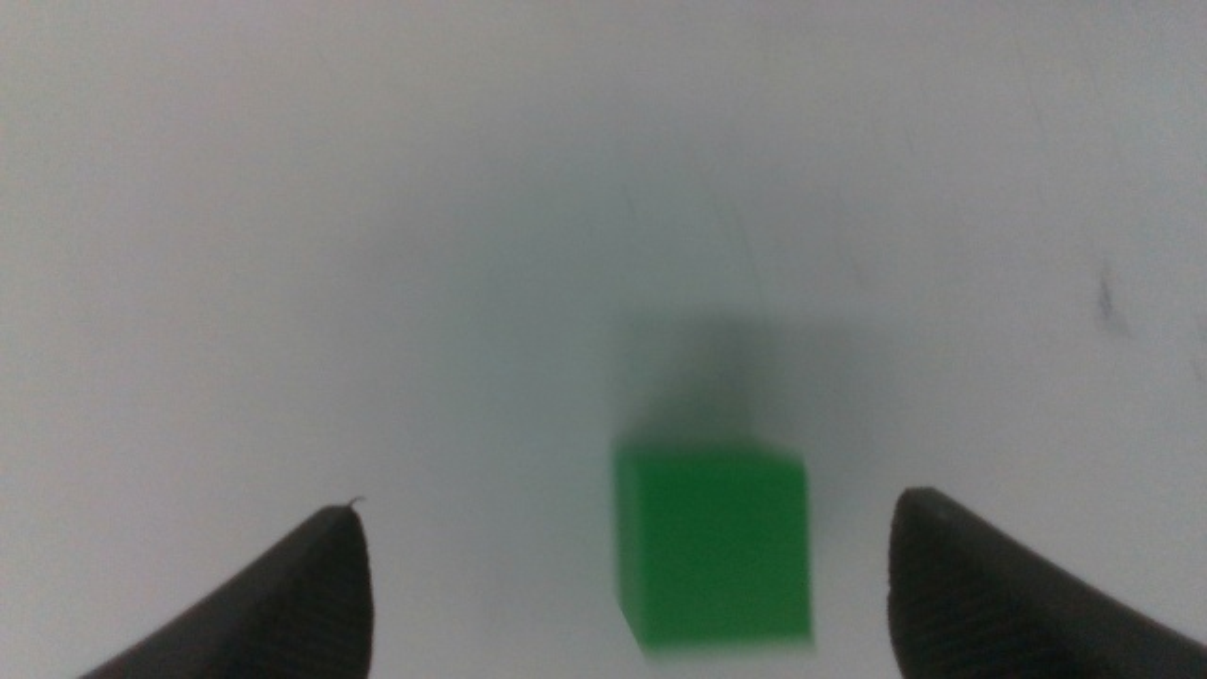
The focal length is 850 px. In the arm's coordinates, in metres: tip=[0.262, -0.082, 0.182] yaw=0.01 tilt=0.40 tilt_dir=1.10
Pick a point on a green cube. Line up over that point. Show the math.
Green cube: at (710, 498)
Spot straight below the gripper: (524, 434)
Gap right in the image ≈ 0.046 m
Gap up in the image ≈ -0.014 m
Image right, in the arm's axes = (cos(yaw), sin(yaw)) = (cos(0.01), sin(0.01)) = (1.000, 0.010)
Image up, in the arm's axes = (-sin(yaw), cos(yaw)) = (-0.010, 1.000)
Move = gap right · image right + gap up · image up = 0.046 · (1.000, 0.010) + (-0.014) · (-0.010, 1.000) = (0.046, -0.014) m
New position = tip + move = (0.262, -0.082) + (0.046, -0.014) = (0.308, -0.096) m
Length of the move = √(0.046² + (-0.014)²) = 0.048 m
Lined up before the move (within 0.02 m)? 0.048 ≥ 0.02, so no
